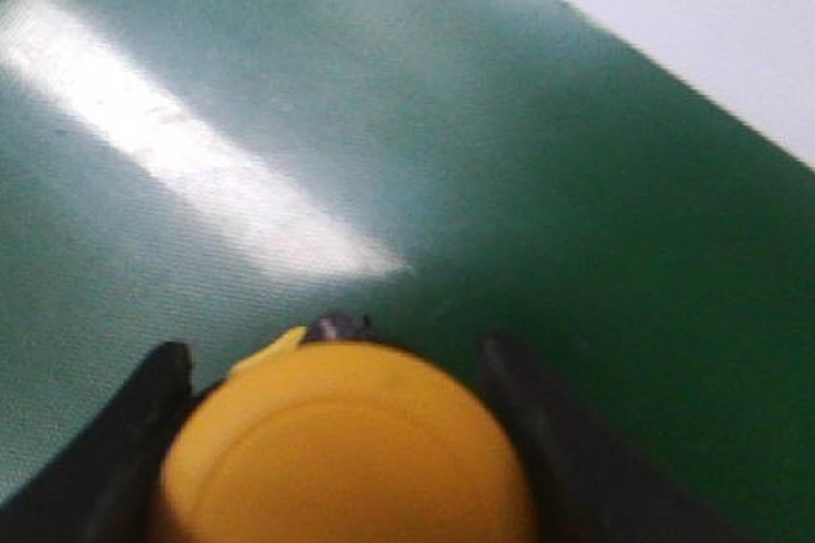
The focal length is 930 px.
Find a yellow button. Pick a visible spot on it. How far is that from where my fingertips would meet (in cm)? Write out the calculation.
Where the fingertips would meet: at (354, 414), depth ≈ 11.7 cm
Yellow button: at (346, 494), depth ≈ 8.8 cm
Forward = object depth - fingertip depth = 8.8 - 11.7 = -2.9 cm
Right of the fingertips ≈ -0.1 cm
Down from the fingertips ≈ -0.1 cm
Total distance = √(forward² + right² + down²) = √((-2.9)² + (-0.1)² + (-0.1)²) = 2.9 cm
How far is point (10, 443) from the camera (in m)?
0.17
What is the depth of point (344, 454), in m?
0.09
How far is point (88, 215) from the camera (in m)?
0.18
